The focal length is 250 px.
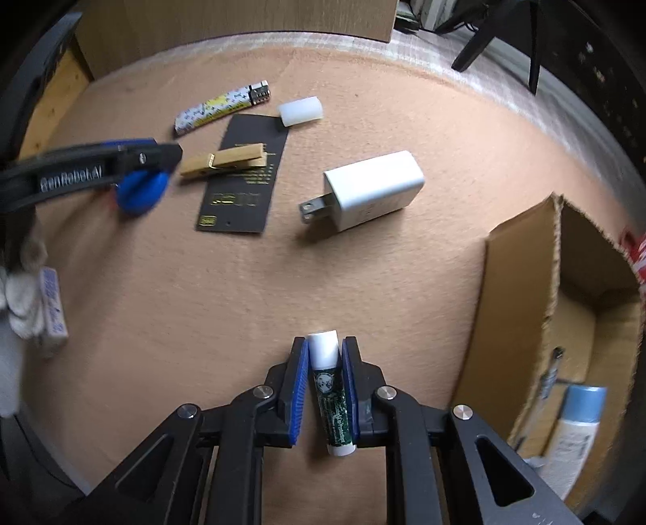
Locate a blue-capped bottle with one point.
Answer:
(577, 428)

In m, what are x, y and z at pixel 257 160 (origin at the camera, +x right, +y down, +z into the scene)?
(-0.043, -0.079, 0.146)

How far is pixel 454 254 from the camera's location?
13.9cm

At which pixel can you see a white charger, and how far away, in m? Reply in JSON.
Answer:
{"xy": [374, 196], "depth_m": 0.110}

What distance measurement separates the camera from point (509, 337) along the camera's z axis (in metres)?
0.091

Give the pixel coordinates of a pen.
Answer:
[549,376]

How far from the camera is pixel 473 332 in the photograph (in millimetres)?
133

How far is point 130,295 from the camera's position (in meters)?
0.139

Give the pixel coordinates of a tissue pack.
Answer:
(53, 307)

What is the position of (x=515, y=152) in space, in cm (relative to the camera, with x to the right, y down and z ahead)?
(16.9, -11.3, 15.0)

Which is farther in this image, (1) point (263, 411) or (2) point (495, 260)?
(2) point (495, 260)

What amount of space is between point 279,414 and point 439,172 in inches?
6.62

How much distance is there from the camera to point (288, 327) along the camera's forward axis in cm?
13.5

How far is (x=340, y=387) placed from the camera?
0.375 ft

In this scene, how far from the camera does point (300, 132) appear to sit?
152 millimetres

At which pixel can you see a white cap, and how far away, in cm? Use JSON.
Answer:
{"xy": [324, 350], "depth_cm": 11.9}

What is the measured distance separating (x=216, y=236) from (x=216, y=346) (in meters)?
0.067

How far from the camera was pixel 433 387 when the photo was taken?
0.129 m

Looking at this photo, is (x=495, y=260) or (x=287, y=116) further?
(x=287, y=116)

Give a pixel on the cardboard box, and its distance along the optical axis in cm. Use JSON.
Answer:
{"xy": [521, 315], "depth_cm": 8.6}

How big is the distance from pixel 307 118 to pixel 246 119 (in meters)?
0.049

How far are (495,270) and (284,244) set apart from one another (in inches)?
4.93

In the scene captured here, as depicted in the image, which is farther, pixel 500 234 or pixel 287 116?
pixel 287 116
